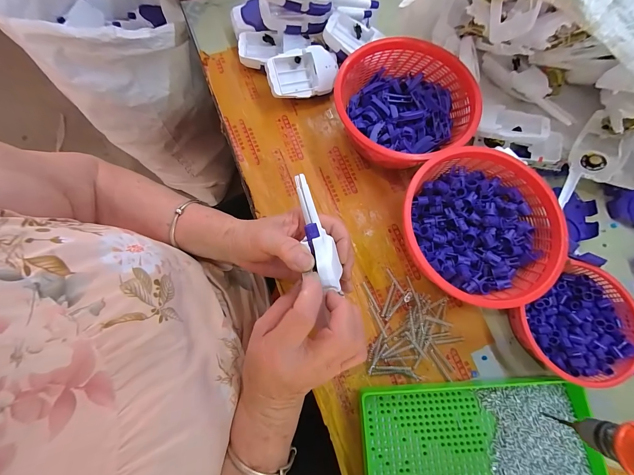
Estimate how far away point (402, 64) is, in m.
0.345
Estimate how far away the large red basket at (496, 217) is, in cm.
34.1
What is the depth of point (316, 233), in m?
0.252
